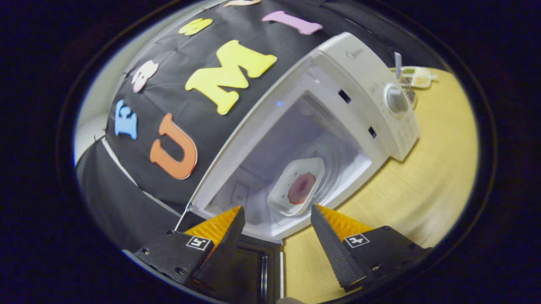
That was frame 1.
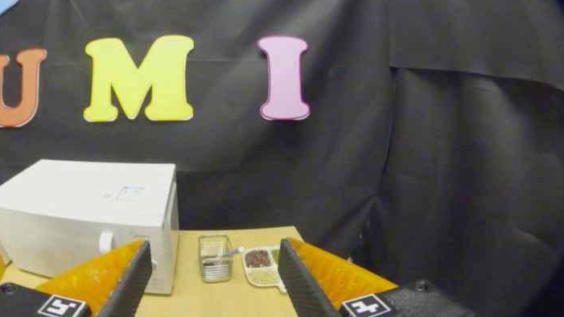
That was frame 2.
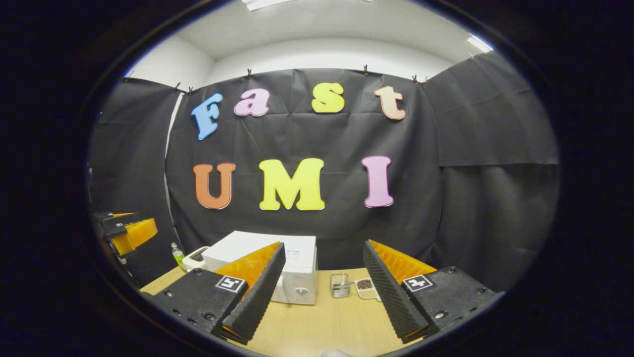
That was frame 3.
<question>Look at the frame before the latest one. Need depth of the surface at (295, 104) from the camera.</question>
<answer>82 cm</answer>
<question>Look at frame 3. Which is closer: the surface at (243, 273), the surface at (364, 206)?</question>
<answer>The surface at (243, 273)</answer>
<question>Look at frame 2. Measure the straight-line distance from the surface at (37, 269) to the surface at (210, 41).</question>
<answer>87 cm</answer>
